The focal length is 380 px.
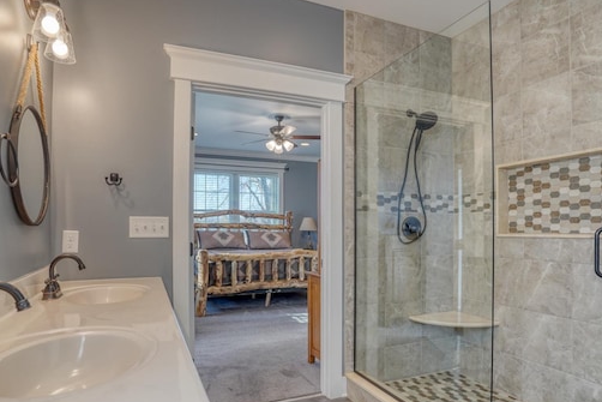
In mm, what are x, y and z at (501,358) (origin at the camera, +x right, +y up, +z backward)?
(1334, -1044, -2399)

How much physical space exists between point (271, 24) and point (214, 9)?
356 millimetres

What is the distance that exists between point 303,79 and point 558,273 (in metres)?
1.94

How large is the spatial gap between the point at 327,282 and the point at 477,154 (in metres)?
1.27

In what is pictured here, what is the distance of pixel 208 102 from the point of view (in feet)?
15.0

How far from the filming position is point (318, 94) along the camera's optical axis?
2543 millimetres

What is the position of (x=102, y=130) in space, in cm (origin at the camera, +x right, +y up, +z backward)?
(-107, 38, -211)

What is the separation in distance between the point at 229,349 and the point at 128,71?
2510 mm

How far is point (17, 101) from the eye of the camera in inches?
61.5

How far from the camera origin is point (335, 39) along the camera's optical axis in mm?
2631

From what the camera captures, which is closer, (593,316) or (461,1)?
(593,316)

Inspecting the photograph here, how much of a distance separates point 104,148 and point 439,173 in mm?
2079

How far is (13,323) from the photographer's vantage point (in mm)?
1169

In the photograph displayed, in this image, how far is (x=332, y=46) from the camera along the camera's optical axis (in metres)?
2.62

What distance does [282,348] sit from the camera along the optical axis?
11.5 ft

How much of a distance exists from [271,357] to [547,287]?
2.24 metres

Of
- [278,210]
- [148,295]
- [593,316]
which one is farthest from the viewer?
[278,210]

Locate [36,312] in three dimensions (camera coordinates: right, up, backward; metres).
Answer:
(-0.90, -0.38, -1.31)

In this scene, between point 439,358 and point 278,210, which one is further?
point 278,210

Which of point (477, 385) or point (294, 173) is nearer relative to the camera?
point (477, 385)

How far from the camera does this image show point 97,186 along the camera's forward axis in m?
2.09

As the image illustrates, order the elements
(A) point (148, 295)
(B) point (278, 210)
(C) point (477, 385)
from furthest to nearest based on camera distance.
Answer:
(B) point (278, 210)
(C) point (477, 385)
(A) point (148, 295)

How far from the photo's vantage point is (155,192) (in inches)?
85.8
